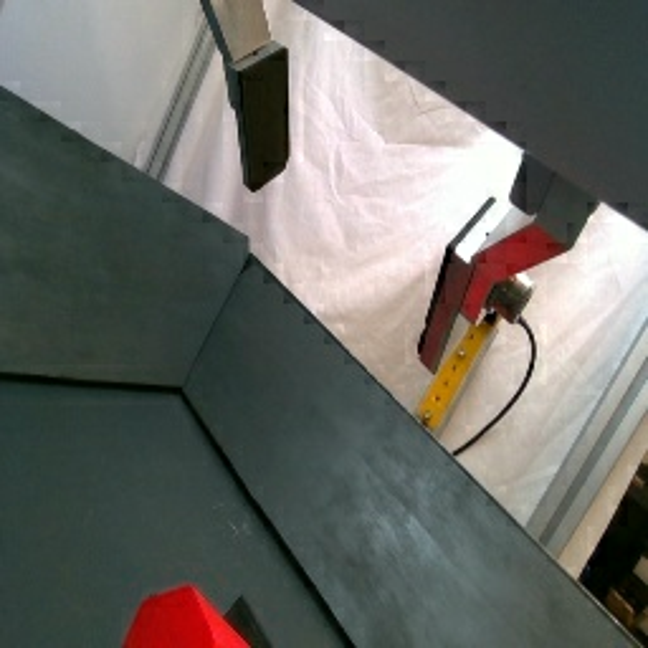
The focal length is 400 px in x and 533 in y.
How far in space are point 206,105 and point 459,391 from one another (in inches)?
29.47

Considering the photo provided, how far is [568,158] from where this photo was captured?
6.7 centimetres

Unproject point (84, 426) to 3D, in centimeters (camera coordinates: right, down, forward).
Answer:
(-22.3, 7.2, 37.8)

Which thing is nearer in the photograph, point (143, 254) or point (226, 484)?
point (226, 484)

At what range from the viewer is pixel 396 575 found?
0.405m

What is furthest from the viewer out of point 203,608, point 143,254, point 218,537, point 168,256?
point 168,256

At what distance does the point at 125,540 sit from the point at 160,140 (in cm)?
81.6

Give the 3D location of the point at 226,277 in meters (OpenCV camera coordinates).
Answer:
(-0.141, -0.058, 0.622)

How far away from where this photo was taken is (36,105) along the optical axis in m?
0.765

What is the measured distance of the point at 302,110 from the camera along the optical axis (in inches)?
31.72

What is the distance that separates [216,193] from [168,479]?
1.949 feet

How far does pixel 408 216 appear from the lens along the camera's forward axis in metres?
0.671

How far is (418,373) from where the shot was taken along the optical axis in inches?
23.64

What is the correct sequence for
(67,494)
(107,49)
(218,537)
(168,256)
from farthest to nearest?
(107,49), (168,256), (218,537), (67,494)

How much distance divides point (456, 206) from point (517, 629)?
444 millimetres

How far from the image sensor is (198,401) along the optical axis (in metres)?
0.516

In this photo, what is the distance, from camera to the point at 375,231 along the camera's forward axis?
692 millimetres

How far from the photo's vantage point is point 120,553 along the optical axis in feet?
0.997

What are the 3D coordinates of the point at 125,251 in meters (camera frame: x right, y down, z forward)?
(-0.228, -0.067, 0.471)

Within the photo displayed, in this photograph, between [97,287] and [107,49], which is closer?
[97,287]

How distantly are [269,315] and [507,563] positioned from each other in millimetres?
383

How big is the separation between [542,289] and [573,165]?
56.1cm

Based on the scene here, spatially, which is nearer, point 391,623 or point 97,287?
point 391,623
